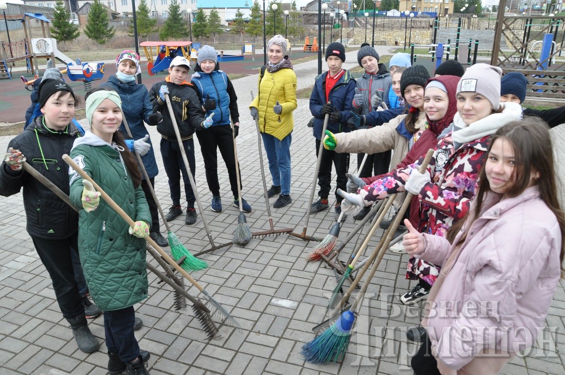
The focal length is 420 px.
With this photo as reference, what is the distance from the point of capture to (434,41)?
24641 millimetres

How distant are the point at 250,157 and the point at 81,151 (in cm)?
543

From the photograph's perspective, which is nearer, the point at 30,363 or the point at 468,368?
the point at 468,368

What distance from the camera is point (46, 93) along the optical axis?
295cm

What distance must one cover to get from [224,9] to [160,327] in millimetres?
69701

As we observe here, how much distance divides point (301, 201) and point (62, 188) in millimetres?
3493

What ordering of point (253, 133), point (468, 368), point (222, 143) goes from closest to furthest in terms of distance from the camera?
point (468, 368) → point (222, 143) → point (253, 133)

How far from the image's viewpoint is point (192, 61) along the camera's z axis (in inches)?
901

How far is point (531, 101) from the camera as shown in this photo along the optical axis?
1216 cm

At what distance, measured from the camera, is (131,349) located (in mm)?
2814

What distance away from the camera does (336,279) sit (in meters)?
4.13

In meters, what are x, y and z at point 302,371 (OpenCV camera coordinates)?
(0.14, 1.32, 3.02)

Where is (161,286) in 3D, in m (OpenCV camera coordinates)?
(-1.17, 0.97, 4.11)

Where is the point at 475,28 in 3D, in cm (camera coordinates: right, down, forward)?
(2583, -2134, 5641)

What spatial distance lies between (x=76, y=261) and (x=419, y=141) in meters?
2.88

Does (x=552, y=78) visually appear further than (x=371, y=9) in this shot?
No

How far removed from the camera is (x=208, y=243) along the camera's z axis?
488 cm

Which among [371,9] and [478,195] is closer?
[478,195]

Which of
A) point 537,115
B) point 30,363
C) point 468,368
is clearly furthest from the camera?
point 537,115

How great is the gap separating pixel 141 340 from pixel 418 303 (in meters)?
2.37

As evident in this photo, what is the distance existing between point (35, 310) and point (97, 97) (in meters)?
2.23

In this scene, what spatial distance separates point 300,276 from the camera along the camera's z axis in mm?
4211

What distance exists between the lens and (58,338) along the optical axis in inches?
134
